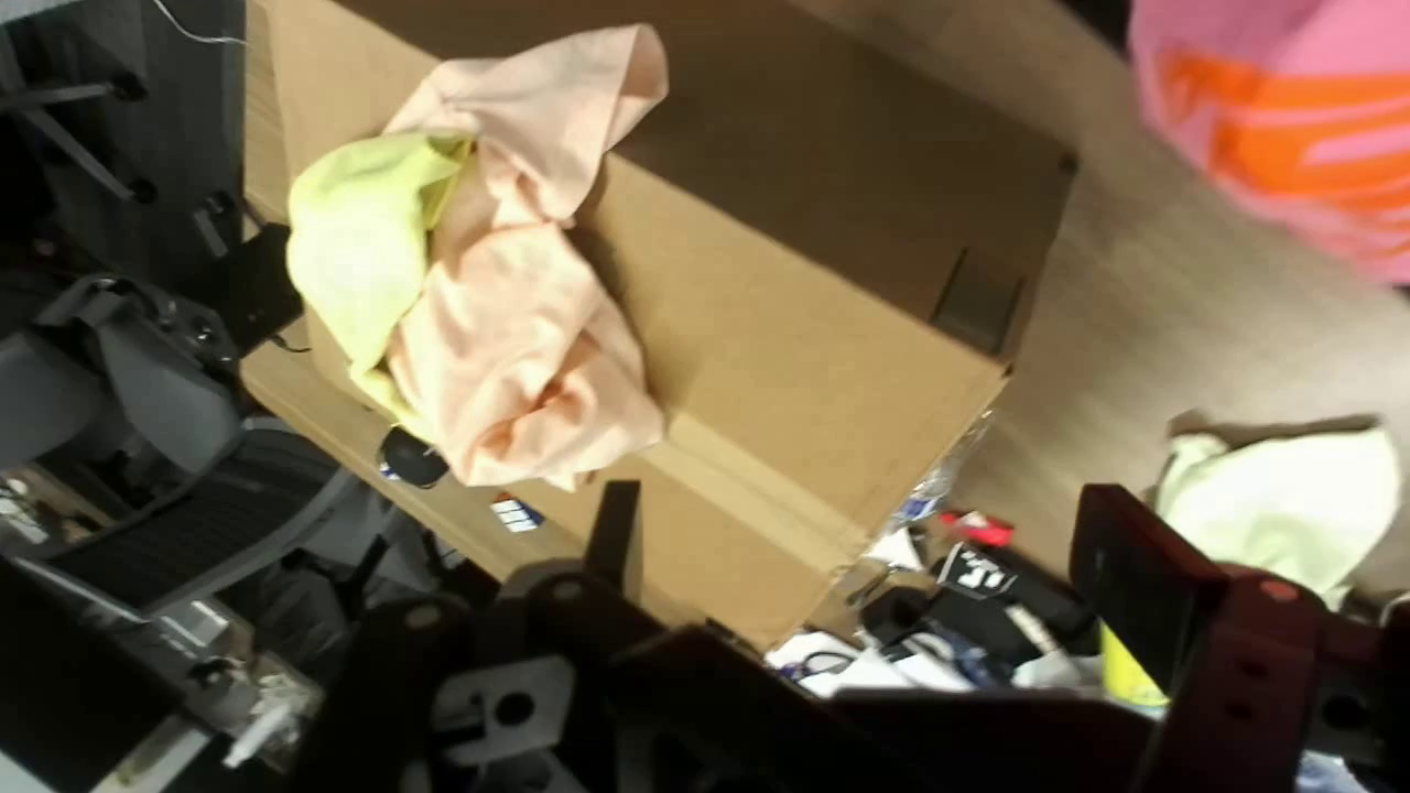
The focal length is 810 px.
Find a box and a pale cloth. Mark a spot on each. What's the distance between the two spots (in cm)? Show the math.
Box: at (820, 216), depth ~ 43.1 cm
Pale cloth: at (511, 350), depth ~ 46.9 cm
Gap across the image ~ 18.7 cm
Depth gap = 46.9 - 43.1 = 3.8 cm
Total distance = sqrt(gap across the image**2 + depth gap**2) = sqrt(18.7**2 + 3.8**2) = 19.1 cm
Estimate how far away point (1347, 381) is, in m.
0.584
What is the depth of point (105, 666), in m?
2.832
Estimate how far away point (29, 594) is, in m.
2.799
